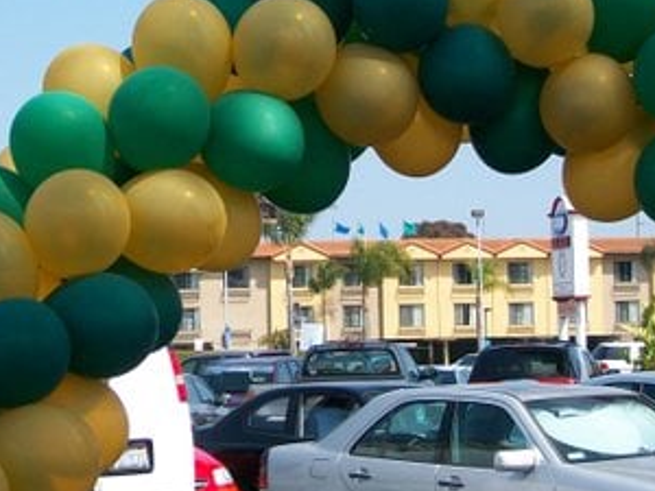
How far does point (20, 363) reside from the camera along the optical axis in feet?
16.0

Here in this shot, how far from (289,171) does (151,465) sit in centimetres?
681

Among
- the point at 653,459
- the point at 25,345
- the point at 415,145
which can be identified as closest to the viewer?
the point at 25,345

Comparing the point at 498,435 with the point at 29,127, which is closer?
the point at 29,127

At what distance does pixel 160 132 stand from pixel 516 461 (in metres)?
6.69

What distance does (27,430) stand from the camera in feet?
16.2

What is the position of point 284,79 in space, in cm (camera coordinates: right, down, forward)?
(-13, -49, 538)

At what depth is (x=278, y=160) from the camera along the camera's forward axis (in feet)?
17.5

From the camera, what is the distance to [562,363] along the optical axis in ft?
81.0

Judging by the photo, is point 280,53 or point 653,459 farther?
point 653,459

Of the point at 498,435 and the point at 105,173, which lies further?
the point at 498,435

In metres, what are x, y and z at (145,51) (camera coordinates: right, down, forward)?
(-0.54, -0.57, 5.41)

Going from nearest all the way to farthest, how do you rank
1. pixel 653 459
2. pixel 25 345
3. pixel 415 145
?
pixel 25 345
pixel 415 145
pixel 653 459

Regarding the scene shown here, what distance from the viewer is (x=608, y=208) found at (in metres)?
5.73

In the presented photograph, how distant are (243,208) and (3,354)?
40.4 inches

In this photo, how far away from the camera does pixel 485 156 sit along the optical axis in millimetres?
5827

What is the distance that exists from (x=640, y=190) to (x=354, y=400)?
36.1ft

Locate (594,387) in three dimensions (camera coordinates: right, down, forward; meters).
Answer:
(1.85, 0.98, 12.63)

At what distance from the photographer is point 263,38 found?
17.5ft

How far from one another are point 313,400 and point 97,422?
11582 mm

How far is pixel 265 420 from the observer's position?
1705 centimetres

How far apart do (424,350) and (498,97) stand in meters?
72.9

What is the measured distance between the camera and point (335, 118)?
557cm
